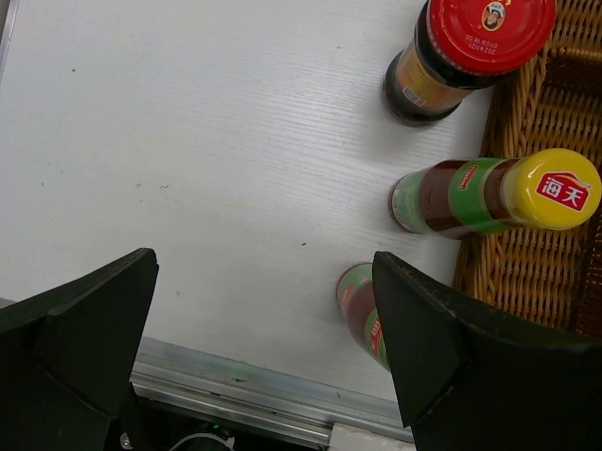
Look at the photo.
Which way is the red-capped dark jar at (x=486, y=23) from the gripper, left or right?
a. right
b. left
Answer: a
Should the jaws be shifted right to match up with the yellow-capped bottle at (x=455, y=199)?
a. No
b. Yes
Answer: b
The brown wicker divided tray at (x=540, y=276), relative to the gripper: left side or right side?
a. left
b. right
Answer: b
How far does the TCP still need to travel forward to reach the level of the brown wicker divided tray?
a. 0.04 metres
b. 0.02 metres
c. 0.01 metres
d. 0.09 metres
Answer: d
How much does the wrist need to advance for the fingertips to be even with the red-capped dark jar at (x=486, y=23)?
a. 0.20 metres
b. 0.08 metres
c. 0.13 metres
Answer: c
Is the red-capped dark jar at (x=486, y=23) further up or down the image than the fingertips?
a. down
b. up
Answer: b
